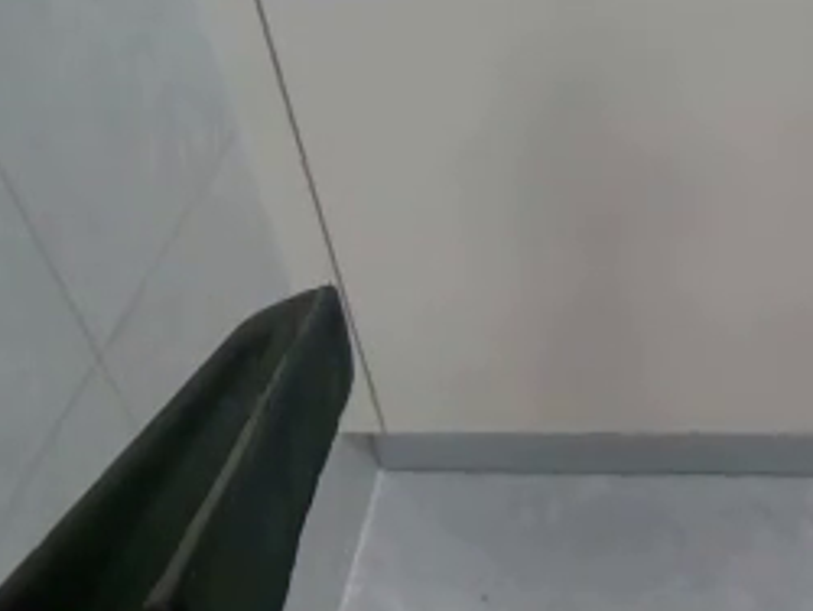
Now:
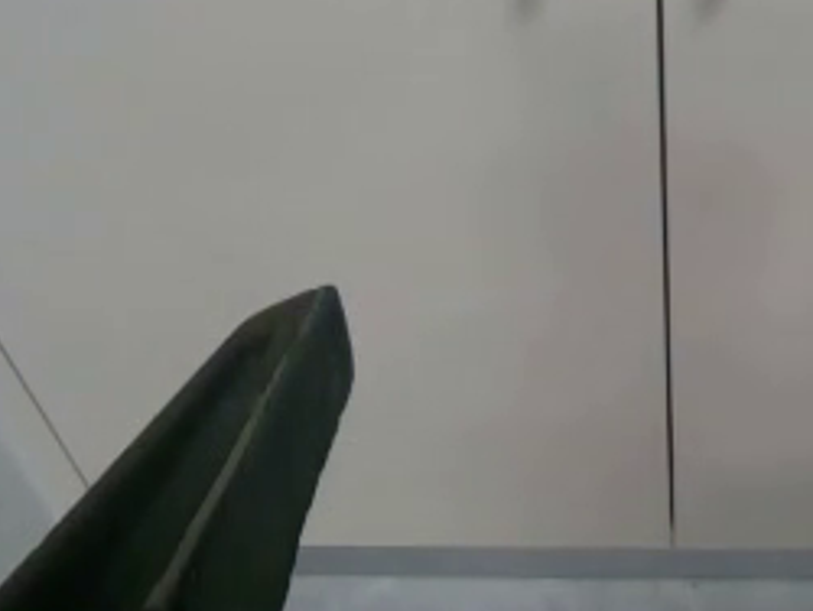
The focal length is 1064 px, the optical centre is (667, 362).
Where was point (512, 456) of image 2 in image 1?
[765, 342]
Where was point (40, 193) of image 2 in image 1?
[407, 88]
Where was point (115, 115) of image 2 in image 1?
[492, 15]
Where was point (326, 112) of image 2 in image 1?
[677, 12]
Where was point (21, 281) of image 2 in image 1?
[366, 172]
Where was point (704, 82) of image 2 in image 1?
out of view
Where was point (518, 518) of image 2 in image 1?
[757, 405]
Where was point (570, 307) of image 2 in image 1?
out of view
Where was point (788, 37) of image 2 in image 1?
out of view
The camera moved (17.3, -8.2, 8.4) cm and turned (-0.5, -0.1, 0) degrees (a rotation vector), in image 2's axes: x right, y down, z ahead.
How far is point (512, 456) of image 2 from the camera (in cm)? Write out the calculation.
Same point in image 1: (765, 342)
Lens distortion: small
With the camera's turn undone = (765, 342) rotated by (0.5, 0.1, 0) degrees = (767, 333)
Parallax in x = 767 - 512 = 255 px
Pixels from centre = 767 - 667 = 100 px
Depth = (focal length * move right - pixels from centre * move ahead) / parallax = (1064 * 17.3 - 100 * 8.4) / 255 = (18407.2 - 840) / 255 = 17567.2 / 255 = 68.9 cm
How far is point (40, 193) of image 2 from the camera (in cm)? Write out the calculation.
Same point in image 1: (407, 88)
Lens distortion: small
With the camera's turn undone = (407, 88) rotated by (0.5, 0.1, 0) degrees = (408, 78)
Parallax in x = 408 - 40 = 368 px
Pixels from centre = 408 - 667 = -259 px
Depth = (focal length * move right - pixels from centre * move ahead) / parallax = (1064 * 17.3 - (-259) * 8.4) / 368 = (18407.2 - (-2175.6)) / 368 = 20582.8 / 368 = 55.9 cm
